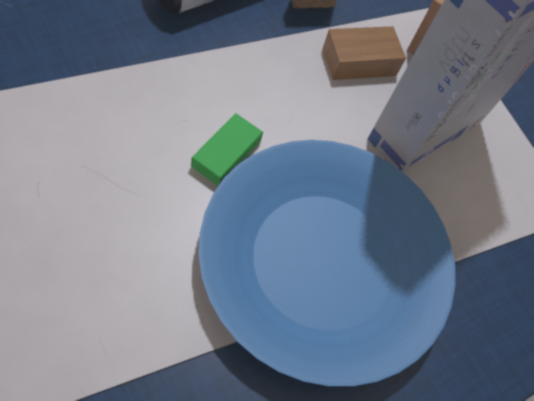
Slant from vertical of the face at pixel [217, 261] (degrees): 60
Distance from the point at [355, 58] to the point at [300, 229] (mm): 161
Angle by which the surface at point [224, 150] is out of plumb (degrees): 90
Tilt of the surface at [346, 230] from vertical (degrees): 90
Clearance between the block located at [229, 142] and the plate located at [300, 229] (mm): 10
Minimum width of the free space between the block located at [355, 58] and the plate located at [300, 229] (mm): 80
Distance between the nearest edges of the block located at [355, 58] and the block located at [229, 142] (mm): 94
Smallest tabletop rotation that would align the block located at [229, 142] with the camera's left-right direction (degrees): 54
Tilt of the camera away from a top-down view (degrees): 29
